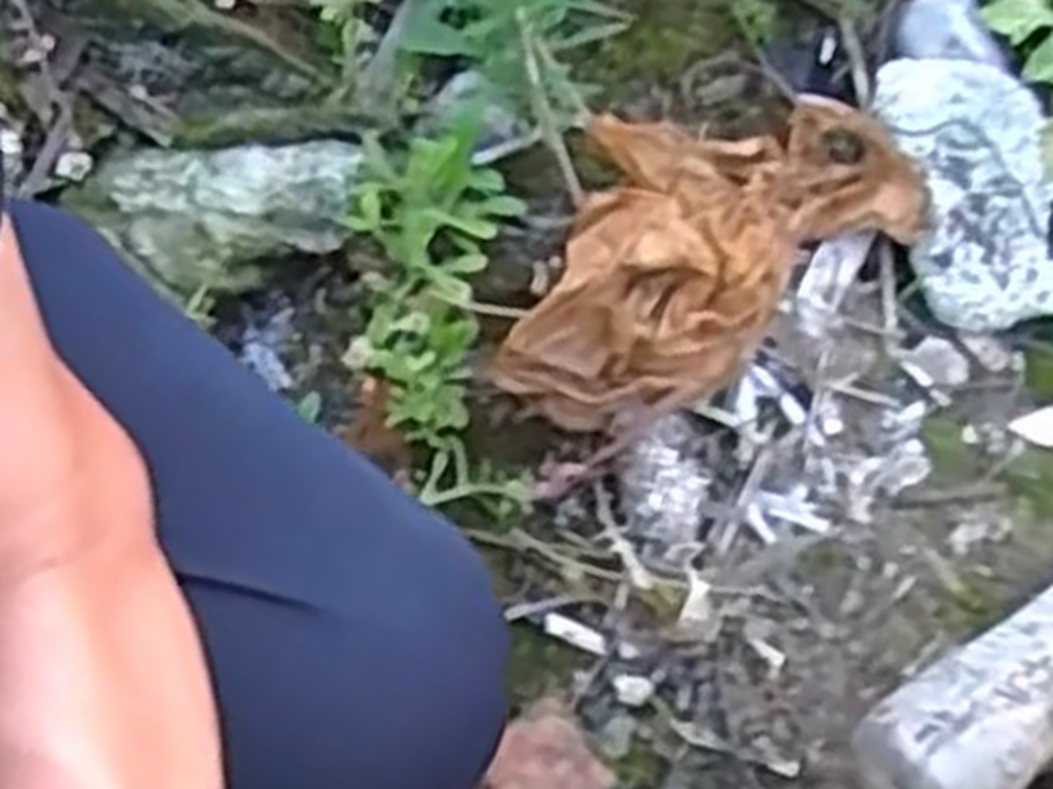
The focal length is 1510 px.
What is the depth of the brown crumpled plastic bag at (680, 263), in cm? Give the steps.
Opposite edges: (494, 387), (860, 110)
Real size ≈ 23.9 cm
Size in pixels = sqrt((860 - 494)^2 + (387 - 110)^2) = 459 px
Distance from the camera = focal length * real size / size in pixels = 1510 * 23.9 / 459 = 78.6 cm
